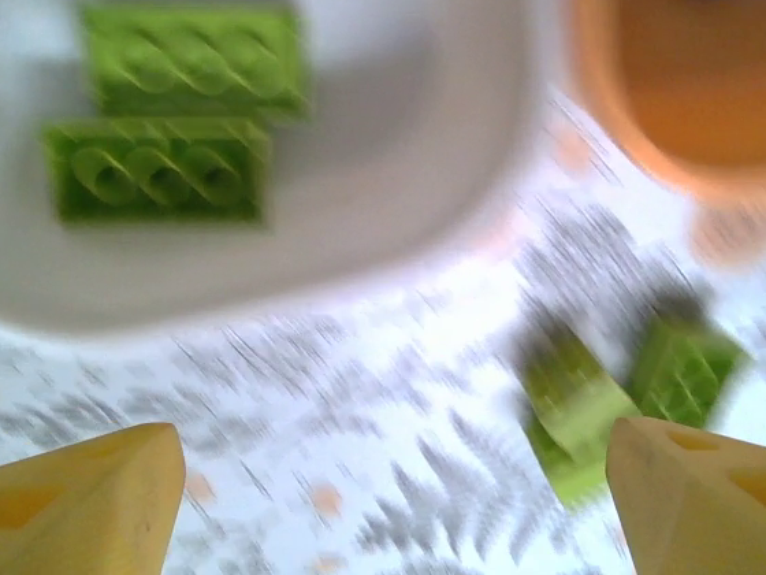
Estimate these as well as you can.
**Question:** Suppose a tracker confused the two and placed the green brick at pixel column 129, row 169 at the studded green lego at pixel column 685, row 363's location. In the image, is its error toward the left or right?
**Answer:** Right.

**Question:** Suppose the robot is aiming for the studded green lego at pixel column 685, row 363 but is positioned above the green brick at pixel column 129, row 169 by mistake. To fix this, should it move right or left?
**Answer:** Right.

